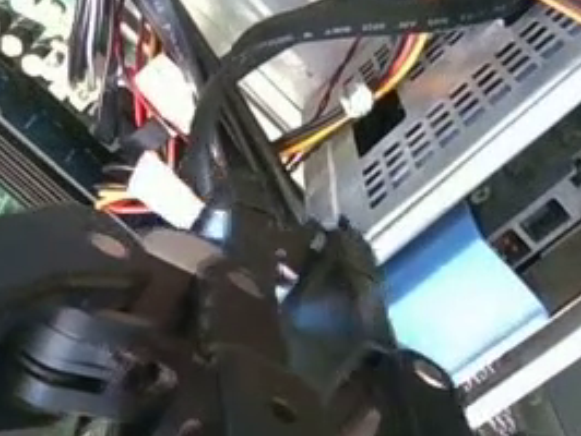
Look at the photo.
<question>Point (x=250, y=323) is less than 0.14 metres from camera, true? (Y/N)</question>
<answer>Y.</answer>
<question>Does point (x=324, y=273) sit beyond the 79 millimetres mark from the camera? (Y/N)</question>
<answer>Y.</answer>
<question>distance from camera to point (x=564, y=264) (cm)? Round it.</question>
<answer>Approximately 16 centimetres.</answer>
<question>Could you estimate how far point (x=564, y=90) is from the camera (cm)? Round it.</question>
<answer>Approximately 16 centimetres.</answer>
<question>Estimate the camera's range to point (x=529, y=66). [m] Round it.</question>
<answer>Approximately 0.18 metres.</answer>
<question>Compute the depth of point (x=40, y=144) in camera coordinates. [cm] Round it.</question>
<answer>Approximately 27 centimetres.</answer>
